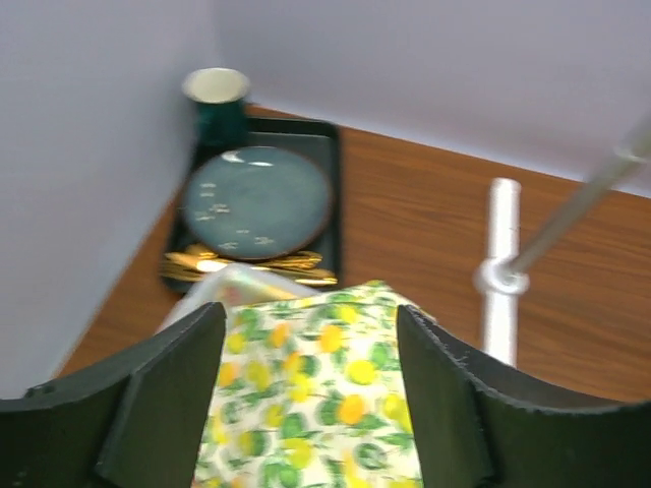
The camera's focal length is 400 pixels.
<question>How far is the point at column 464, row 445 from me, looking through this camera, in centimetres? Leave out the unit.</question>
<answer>7.5</answer>
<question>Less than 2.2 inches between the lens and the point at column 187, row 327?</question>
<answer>no</answer>
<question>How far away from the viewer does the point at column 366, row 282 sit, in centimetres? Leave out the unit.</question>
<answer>54.2</answer>
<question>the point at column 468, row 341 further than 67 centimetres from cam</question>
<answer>no</answer>
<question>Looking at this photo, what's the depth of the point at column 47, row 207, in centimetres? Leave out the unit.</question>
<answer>41.7</answer>
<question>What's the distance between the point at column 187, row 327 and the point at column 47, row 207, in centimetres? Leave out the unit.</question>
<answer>40.7</answer>
